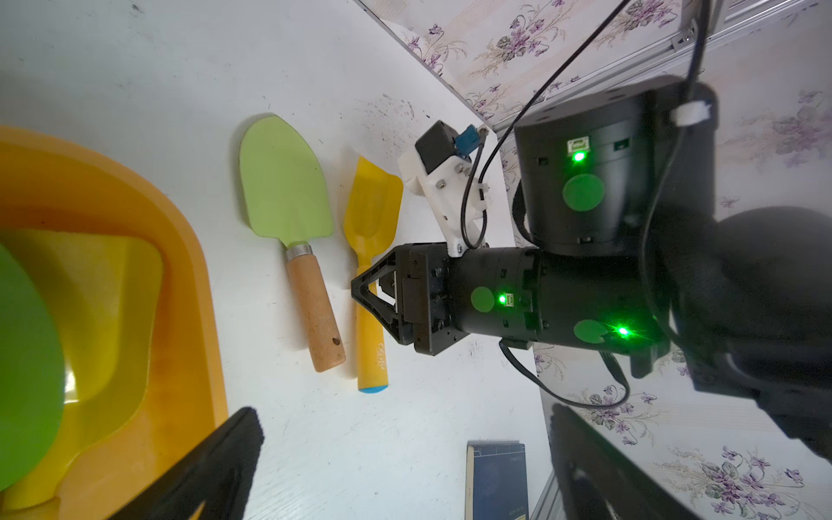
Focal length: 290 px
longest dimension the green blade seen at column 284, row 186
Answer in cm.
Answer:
Probably 9.9cm.
